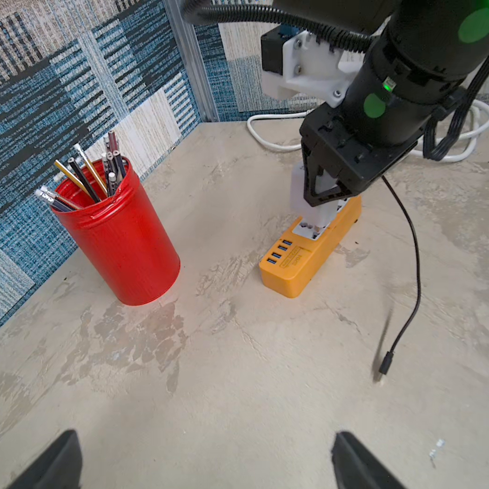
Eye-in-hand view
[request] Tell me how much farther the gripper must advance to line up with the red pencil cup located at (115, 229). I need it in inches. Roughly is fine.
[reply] Around 11 in to go.
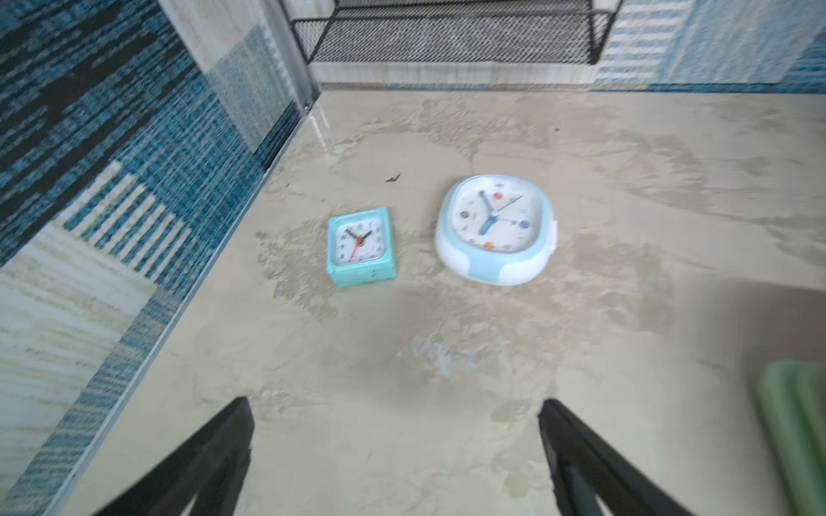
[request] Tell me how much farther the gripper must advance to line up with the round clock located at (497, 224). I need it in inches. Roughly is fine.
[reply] Around 7 in to go.
